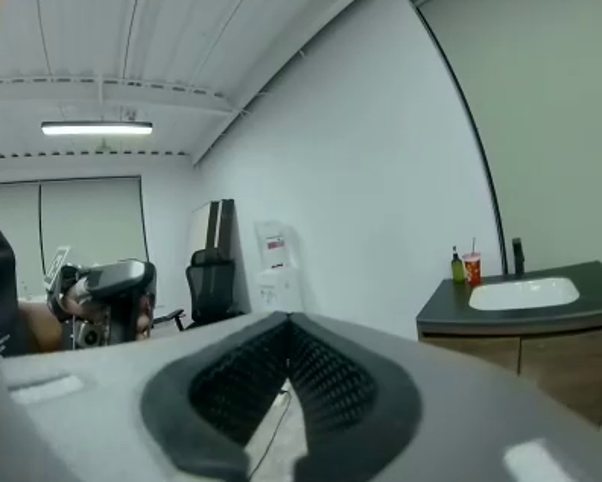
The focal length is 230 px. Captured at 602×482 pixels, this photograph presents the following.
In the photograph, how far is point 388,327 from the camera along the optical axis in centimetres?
150.0

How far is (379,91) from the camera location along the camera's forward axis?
3.893 ft

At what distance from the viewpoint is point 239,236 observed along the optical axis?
2791 mm

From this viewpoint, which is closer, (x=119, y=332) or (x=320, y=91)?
(x=119, y=332)

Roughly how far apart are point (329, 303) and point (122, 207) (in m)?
3.271

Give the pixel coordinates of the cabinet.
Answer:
(554, 358)

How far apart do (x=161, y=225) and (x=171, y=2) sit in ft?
9.944

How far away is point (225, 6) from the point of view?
1027 mm

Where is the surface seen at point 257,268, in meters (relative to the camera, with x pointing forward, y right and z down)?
(2.595, -0.486, 0.316)

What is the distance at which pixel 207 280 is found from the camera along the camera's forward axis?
2037 millimetres

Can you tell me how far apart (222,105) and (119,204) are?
2.287 meters

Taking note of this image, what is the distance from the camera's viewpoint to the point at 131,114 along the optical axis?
191.9 cm

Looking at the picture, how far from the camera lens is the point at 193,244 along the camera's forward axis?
2959 mm

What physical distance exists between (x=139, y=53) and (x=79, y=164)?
234.9cm

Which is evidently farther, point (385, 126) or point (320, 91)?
point (320, 91)

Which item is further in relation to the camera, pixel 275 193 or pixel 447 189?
pixel 275 193

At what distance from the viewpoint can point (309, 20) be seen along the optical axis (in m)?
1.177

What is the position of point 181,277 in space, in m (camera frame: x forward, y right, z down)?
(3.411, -1.868, 0.621)
